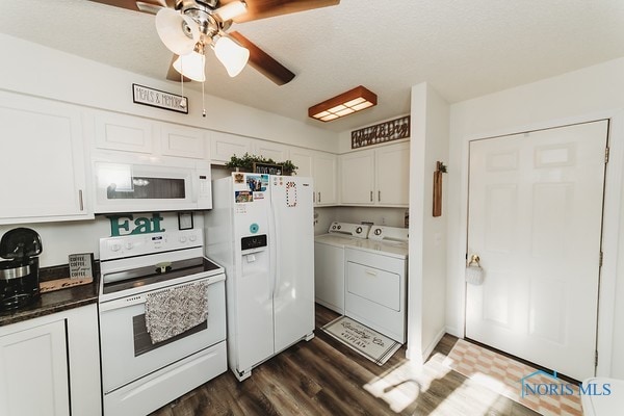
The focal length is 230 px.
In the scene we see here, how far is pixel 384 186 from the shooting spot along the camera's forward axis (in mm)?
2797

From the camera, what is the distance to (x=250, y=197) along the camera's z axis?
72.1 inches

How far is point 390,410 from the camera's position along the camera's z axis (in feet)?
5.18

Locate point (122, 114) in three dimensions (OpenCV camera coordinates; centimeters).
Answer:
(-144, -70, 171)

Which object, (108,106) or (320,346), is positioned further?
(320,346)

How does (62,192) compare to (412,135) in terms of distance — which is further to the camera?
(412,135)

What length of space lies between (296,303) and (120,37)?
7.66 feet

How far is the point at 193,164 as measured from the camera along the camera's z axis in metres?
2.00

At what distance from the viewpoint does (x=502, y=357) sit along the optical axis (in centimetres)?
207

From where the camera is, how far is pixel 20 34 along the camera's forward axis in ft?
4.34

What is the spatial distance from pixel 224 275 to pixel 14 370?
111cm

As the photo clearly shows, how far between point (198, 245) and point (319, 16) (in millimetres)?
2020

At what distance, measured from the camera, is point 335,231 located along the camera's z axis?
340cm

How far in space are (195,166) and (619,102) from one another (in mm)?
3252

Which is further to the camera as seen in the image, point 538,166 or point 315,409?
point 538,166

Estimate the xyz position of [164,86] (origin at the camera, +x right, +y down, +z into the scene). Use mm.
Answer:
(-1215, -1000, 1865)

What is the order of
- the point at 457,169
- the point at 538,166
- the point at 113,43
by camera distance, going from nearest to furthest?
the point at 113,43 → the point at 538,166 → the point at 457,169

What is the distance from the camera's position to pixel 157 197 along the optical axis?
1824 millimetres

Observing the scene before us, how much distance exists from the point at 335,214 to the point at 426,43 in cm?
259

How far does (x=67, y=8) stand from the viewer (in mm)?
1146

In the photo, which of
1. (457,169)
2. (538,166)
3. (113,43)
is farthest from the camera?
(457,169)

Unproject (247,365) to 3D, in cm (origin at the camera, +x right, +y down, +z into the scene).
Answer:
(-53, 128, 184)

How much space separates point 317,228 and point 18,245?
9.11 feet
